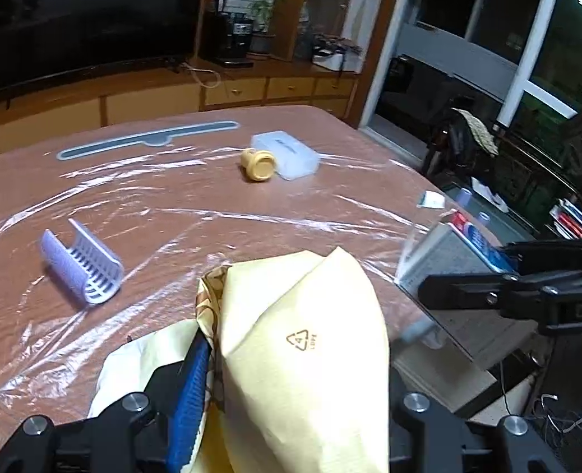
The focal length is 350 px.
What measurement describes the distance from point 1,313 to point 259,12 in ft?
8.21

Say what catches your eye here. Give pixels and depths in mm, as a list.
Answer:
- crumpled yellow paper bag (305,378): 71 mm

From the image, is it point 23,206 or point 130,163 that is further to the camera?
point 130,163

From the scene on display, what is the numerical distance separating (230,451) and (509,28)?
4.06m

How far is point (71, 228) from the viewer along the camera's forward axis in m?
0.28

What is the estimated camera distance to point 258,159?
376 millimetres

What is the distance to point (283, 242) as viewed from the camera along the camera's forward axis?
324 mm

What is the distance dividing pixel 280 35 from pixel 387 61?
920mm

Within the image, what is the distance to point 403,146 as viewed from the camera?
9.166 feet

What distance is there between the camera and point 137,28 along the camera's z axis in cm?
144.1

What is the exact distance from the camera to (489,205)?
1137 millimetres

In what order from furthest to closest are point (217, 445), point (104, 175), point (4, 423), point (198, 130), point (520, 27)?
point (520, 27) → point (198, 130) → point (104, 175) → point (4, 423) → point (217, 445)

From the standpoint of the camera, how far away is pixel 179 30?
63.29 inches

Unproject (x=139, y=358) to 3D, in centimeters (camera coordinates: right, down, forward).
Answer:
(-4.8, 3.8, 9.7)

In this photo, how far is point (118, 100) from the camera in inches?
57.53

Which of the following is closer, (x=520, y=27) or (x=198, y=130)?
(x=198, y=130)

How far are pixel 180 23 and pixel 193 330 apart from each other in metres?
2.00

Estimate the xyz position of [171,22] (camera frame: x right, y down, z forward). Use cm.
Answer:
(-63.1, -118.4, 154.1)
